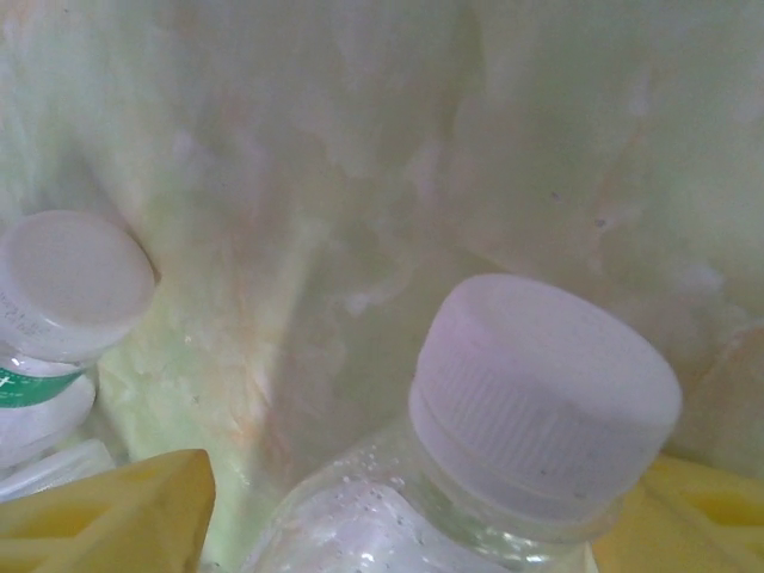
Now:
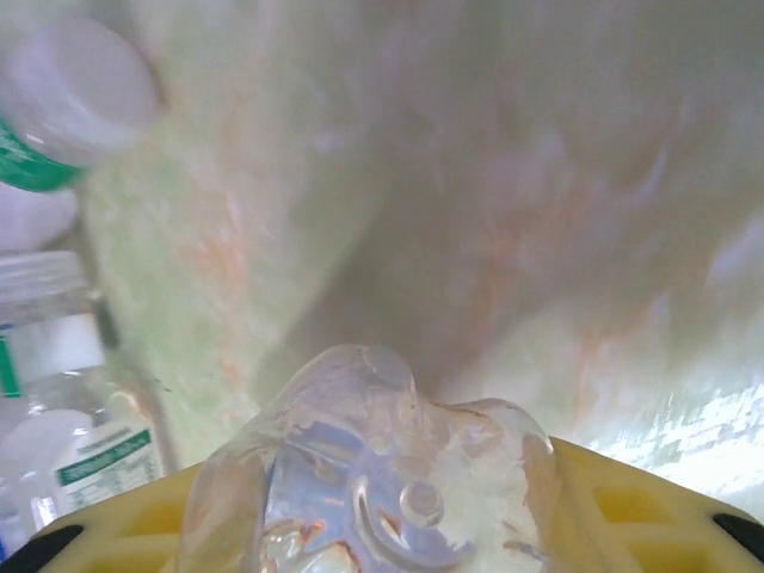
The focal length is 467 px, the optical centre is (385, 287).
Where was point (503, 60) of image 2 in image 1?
[591, 178]
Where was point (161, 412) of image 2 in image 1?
out of view
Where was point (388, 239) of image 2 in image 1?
hidden
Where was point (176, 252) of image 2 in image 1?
[206, 431]
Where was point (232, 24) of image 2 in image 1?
[214, 179]
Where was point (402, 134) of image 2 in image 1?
hidden
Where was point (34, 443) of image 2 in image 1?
out of view
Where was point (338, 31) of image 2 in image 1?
[347, 171]
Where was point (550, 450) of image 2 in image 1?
moved
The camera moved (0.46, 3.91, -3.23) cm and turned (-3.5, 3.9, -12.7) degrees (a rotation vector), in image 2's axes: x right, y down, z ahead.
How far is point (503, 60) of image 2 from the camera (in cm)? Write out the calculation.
Match in image 1: (591, 178)
Lens distortion: small
Corrected for the turn = (591, 178) rotated by (3.5, -3.9, 12.7) degrees = (578, 195)
Disparity in y = 195 − 60 = 135 px
Pixels from centre = 195 − 287 = -92 px
Depth = (focal length × move down − pixels from centre × move ahead) ÷ disparity = (467 × 3.91 − (-92) × (-3.23)) ÷ 135 = (1825.97 − 297.16) ÷ 135 = 1528.81 ÷ 135 = 11.3 cm
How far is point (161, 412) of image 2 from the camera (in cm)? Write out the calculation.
Match in image 1: out of view, so can't triangulate
Estimated depth ≈ 23.2 cm
